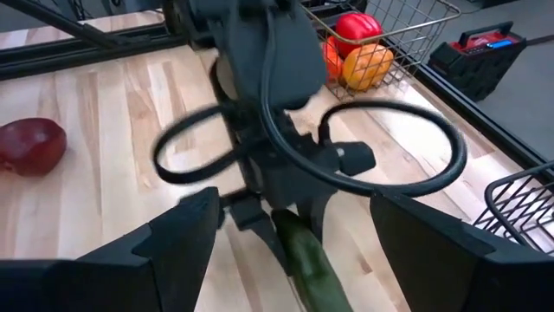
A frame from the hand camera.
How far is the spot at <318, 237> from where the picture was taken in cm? 27.5 centimeters
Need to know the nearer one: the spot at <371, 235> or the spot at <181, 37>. The spot at <371, 235>
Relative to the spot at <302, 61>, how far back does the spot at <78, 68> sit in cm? 35.2 centimeters
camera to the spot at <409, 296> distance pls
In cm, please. 8.4 centimeters
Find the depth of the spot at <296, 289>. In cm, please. 28.6 centimeters
